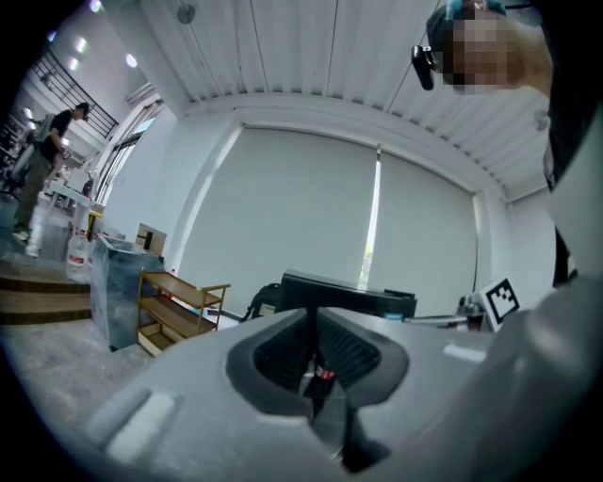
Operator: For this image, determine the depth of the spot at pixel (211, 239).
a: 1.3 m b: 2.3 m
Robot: a
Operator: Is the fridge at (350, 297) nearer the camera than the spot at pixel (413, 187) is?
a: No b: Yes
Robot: b
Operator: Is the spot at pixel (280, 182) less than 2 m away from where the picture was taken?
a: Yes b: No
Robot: a
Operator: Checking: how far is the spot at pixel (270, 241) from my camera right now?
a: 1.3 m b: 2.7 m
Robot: a
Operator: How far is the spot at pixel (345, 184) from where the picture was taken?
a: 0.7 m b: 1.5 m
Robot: b
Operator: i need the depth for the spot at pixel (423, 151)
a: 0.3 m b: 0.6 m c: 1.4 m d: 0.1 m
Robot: c
